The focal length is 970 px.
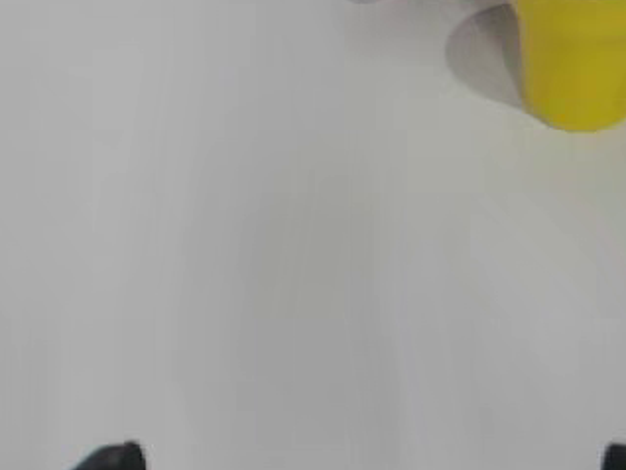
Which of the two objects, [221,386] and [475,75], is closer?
[221,386]

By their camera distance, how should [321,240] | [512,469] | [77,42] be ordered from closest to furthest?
1. [512,469]
2. [321,240]
3. [77,42]

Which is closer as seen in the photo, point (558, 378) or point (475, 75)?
point (558, 378)

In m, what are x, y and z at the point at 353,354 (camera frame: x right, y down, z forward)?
(0.014, 0.043, 0.343)

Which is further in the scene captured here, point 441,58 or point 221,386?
point 441,58

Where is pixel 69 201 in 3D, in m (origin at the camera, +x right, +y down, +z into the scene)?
(-0.104, -0.014, 0.419)

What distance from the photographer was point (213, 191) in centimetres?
41.1

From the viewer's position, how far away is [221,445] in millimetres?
327

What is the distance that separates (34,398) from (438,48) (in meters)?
0.241

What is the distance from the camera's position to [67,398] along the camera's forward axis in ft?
1.145

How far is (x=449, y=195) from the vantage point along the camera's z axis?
39.0cm

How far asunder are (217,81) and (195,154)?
51 millimetres

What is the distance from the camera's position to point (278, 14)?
0.493 metres

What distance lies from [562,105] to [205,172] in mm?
153

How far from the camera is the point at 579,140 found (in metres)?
0.401

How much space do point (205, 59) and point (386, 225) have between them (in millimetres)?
147

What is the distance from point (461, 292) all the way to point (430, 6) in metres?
0.182

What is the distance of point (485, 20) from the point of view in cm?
46.6

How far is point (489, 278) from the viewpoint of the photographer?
14.10 inches

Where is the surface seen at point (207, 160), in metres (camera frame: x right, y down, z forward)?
(-0.046, -0.033, 0.425)

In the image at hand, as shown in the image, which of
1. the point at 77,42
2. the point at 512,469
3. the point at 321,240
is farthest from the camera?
the point at 77,42

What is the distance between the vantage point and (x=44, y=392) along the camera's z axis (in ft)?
1.157

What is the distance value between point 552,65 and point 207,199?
151 millimetres
